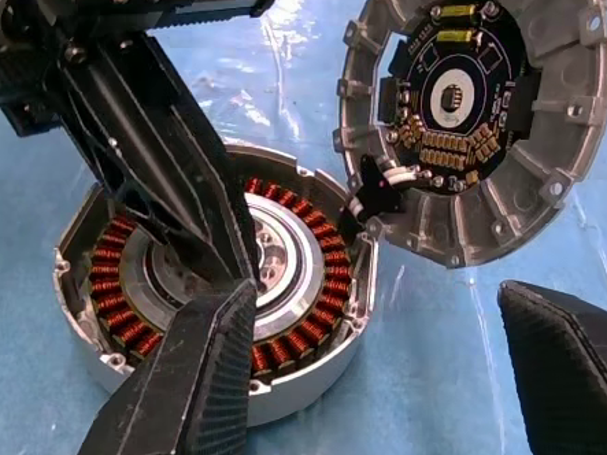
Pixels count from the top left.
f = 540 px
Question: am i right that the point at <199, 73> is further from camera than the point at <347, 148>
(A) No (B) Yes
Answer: B

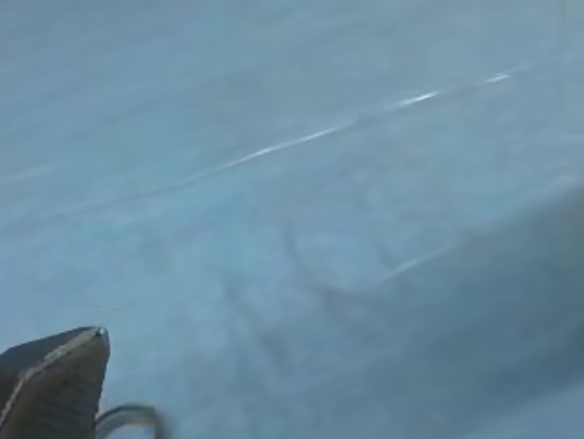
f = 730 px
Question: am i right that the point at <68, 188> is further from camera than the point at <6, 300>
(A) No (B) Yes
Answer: B

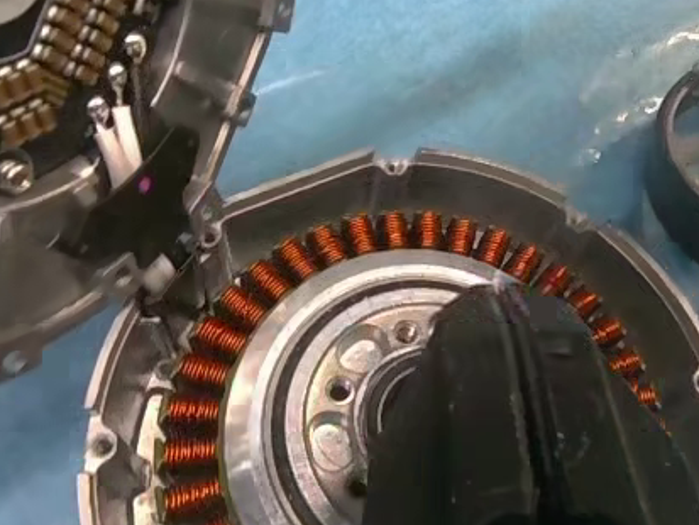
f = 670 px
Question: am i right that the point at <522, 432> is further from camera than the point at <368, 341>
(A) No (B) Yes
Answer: A

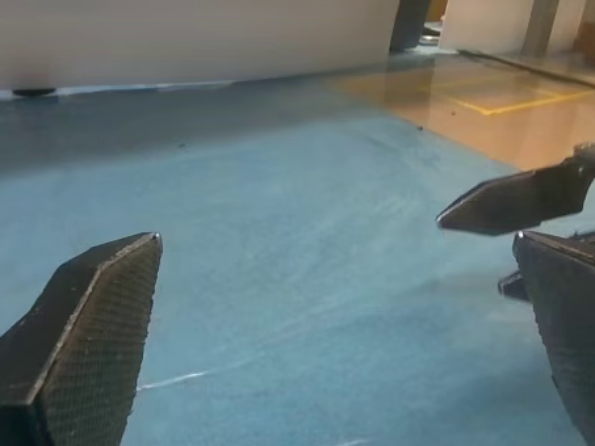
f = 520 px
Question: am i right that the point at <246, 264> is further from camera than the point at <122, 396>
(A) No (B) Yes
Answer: B

